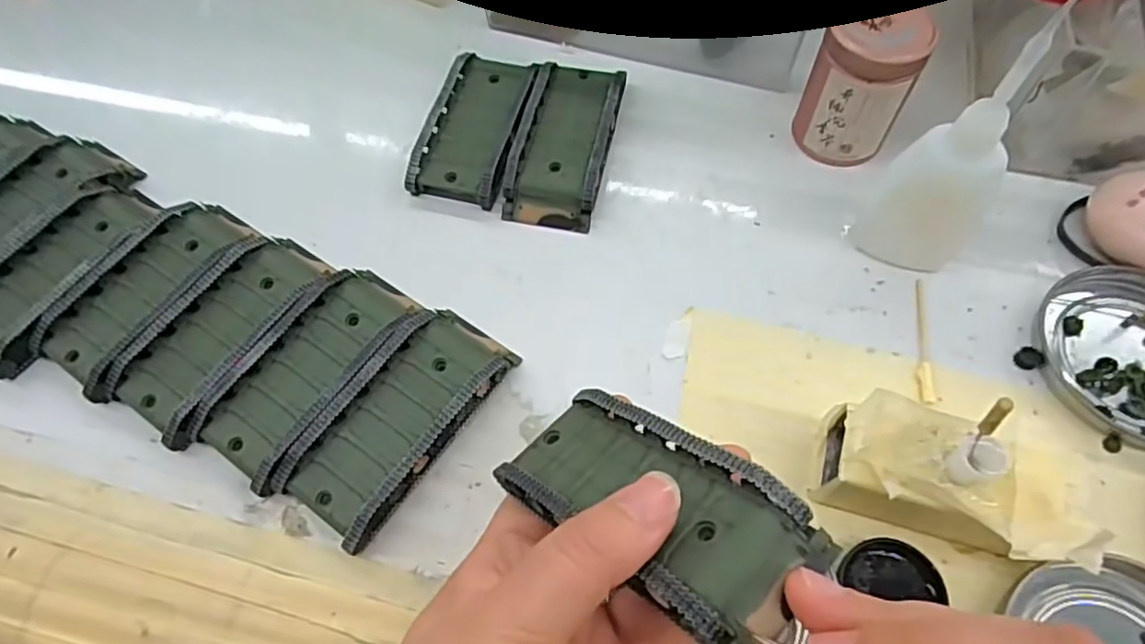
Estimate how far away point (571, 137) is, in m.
0.321
